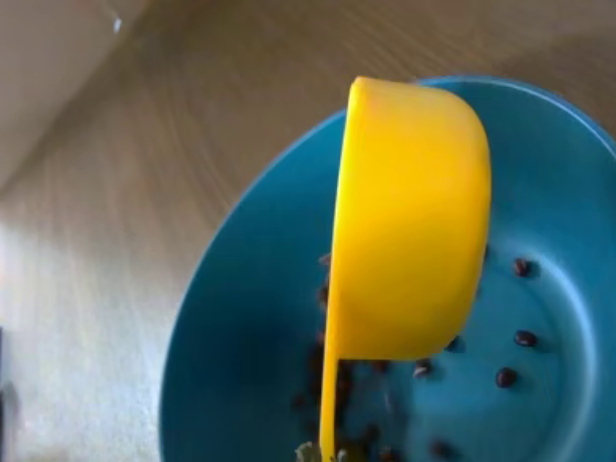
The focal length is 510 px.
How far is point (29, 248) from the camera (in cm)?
65.5
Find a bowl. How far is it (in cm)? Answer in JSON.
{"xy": [541, 434], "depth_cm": 16.9}
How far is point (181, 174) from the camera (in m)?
0.488
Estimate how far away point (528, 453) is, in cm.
16.9
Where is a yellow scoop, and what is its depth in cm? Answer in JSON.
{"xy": [415, 160], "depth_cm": 9.6}
